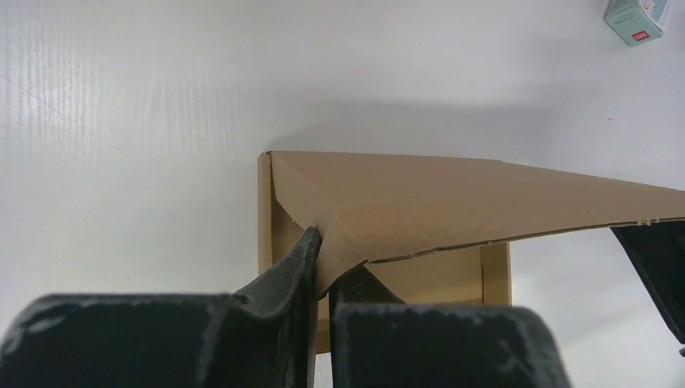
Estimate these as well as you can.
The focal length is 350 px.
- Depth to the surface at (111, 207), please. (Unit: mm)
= 216
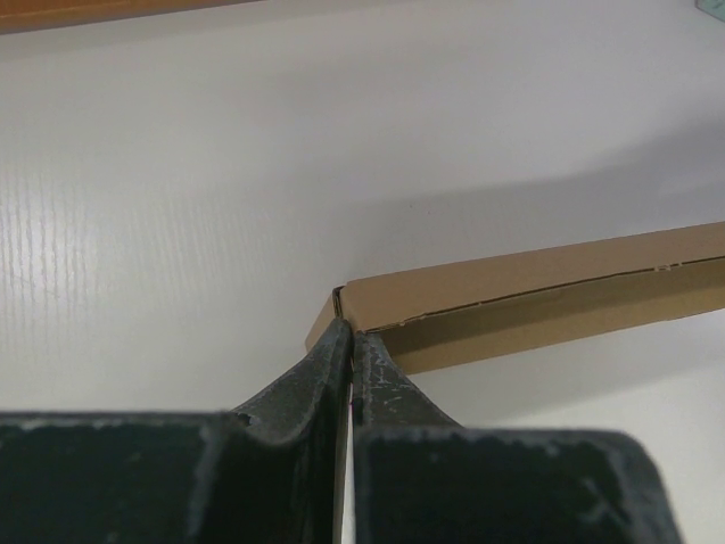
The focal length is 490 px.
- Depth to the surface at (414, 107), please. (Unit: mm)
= 317
